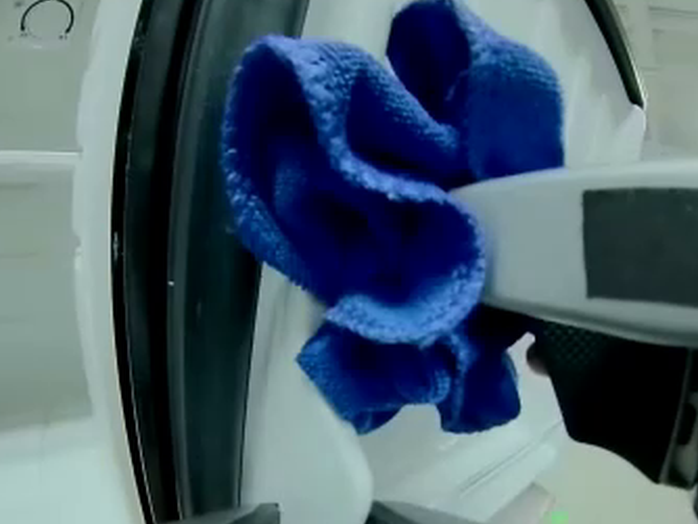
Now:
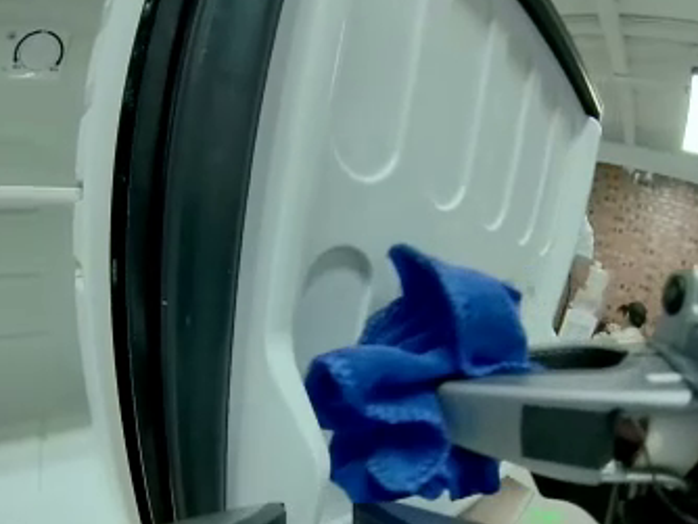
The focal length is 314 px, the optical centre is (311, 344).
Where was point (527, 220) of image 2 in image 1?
hidden
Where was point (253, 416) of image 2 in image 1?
[275, 415]
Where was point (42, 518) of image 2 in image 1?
[41, 512]
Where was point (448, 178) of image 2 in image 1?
hidden
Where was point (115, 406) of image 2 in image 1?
[116, 397]
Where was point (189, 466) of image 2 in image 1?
[198, 469]
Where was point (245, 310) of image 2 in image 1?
[269, 289]
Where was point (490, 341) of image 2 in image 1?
moved
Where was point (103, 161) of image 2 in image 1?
[105, 116]
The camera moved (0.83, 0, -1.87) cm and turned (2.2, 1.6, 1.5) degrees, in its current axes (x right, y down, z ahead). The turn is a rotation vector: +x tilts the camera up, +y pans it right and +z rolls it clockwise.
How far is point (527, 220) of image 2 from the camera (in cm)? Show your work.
Match in image 1: hidden, so can't triangulate
Estimated depth ≈ 22.6 cm
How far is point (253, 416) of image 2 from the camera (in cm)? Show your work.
Match in image 1: (275, 415)
Lens distortion: small
Corrected for the turn = (275, 415) rotated by (-2.2, -1.6, -1.5) degrees = (268, 429)
Shift in x = 268 − 253 = 15 px
Pixels from centre = 268 − 311 = -43 px
Depth = (focal length × move right − pixels from centre × move ahead) / shift = (314 × 0.83 − (-43) × (-1.87)) / 15 = (260.62 − 80.41) / 15 = 180.21 / 15 = 12.0 cm
